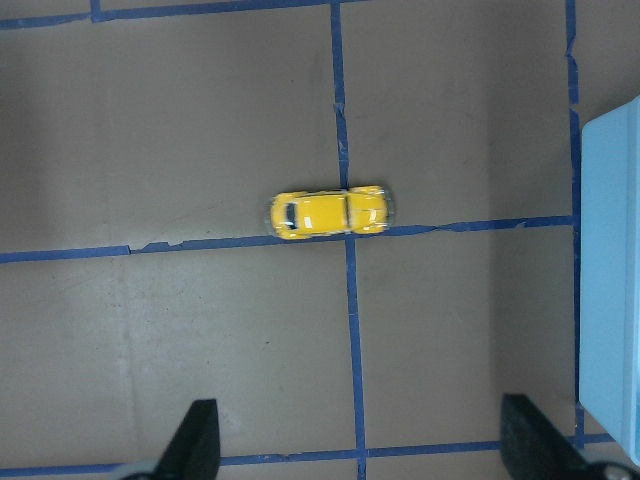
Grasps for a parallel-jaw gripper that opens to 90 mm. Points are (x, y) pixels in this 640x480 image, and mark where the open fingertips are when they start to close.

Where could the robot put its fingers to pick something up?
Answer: [[327, 180], [332, 243]]

